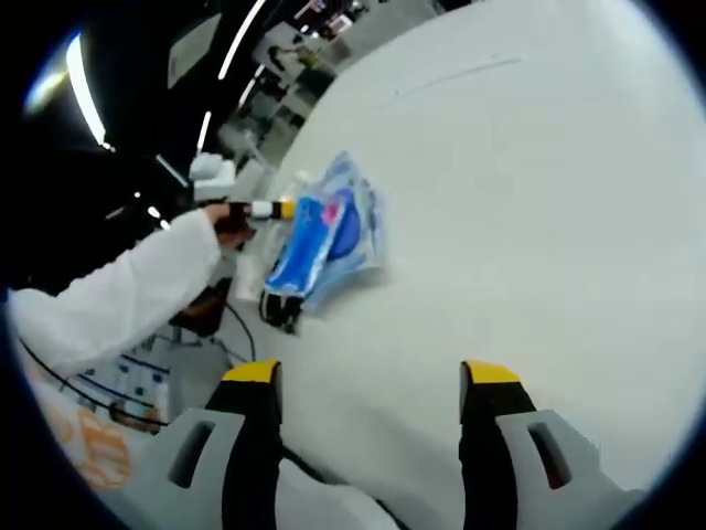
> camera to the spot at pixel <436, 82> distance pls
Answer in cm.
Roughly 28 centimeters.
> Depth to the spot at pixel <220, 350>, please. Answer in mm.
484 millimeters or so.
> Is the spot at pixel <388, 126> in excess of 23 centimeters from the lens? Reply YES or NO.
YES
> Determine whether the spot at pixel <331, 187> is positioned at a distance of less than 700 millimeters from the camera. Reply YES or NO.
YES
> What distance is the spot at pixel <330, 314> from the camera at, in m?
That's 0.25 meters.
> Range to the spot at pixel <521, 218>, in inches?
Approximately 6 inches.
